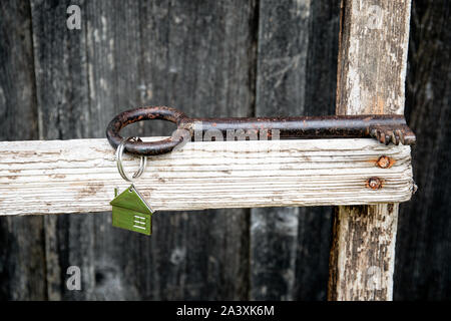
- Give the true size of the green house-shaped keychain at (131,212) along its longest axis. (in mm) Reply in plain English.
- The estimate for the length of the green house-shaped keychain at (131,212) is 38 millimetres.
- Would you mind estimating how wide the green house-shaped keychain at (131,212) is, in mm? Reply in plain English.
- The breadth of the green house-shaped keychain at (131,212) is about 27 millimetres.
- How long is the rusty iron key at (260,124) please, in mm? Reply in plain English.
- The longest measurement of the rusty iron key at (260,124) is around 208 millimetres.
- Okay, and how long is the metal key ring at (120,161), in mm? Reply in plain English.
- End to end, the metal key ring at (120,161) spans about 28 millimetres.
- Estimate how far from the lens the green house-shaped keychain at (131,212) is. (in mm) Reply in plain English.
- The green house-shaped keychain at (131,212) lies at roughly 424 millimetres from the camera.
